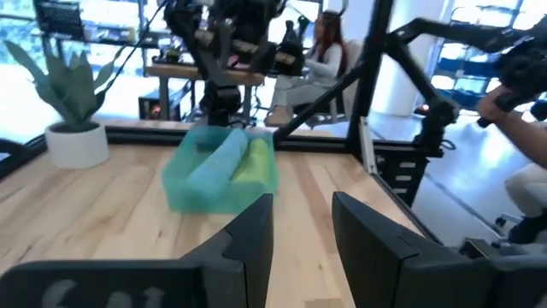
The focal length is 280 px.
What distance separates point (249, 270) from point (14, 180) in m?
0.607

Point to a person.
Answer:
(325, 51)

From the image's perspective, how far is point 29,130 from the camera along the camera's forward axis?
0.633 metres

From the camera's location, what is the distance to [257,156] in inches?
22.88

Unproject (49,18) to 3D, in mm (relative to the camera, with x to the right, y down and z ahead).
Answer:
(-2608, -1594, 3150)

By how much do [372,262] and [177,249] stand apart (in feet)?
1.166

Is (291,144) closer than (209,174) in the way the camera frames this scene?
No

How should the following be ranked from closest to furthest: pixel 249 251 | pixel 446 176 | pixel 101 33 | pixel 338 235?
pixel 249 251 < pixel 338 235 < pixel 446 176 < pixel 101 33

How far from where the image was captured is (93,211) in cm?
42.4

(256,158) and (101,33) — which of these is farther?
(101,33)

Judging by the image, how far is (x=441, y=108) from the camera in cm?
70.8

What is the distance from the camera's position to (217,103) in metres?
0.645

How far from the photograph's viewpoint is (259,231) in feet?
0.239

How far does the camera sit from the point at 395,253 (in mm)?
61

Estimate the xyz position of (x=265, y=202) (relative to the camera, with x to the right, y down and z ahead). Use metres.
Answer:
(-0.004, 0.016, 0.096)

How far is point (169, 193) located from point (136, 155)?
0.772ft

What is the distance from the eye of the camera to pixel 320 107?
0.726 metres

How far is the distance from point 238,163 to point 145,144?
0.902 ft
